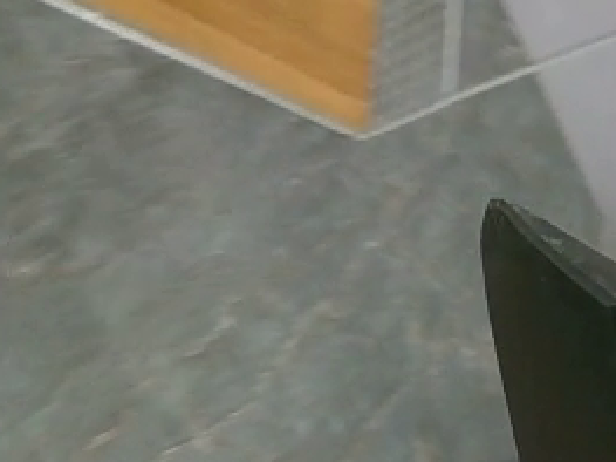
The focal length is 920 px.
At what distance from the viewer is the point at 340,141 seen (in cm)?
56.9

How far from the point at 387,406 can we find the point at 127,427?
6.73 inches

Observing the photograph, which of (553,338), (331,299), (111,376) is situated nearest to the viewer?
(553,338)

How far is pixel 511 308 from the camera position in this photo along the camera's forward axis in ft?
0.454

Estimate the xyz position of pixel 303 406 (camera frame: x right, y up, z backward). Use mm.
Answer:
(-4, -94, -512)

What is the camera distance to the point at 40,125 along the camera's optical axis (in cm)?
43.8

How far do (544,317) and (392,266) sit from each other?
0.455 meters

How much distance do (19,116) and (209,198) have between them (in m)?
0.113

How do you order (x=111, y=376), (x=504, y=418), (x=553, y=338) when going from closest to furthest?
1. (x=553, y=338)
2. (x=111, y=376)
3. (x=504, y=418)

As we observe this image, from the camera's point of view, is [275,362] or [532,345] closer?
[532,345]

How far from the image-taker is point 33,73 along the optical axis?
0.440 m

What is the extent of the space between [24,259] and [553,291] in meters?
0.343

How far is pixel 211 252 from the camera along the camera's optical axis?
49.1cm

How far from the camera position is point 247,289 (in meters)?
0.502

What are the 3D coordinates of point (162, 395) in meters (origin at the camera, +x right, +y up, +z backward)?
(-0.072, -0.079, -0.456)

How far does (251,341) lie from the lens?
498 mm

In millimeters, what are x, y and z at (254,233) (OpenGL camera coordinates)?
(-31, -1, -512)

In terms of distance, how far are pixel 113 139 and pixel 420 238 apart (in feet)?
0.733

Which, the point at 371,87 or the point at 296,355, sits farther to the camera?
the point at 371,87

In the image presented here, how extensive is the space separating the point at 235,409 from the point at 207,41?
0.197m

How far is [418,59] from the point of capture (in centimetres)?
54.6

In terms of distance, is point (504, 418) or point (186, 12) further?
point (504, 418)

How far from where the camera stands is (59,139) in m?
0.443
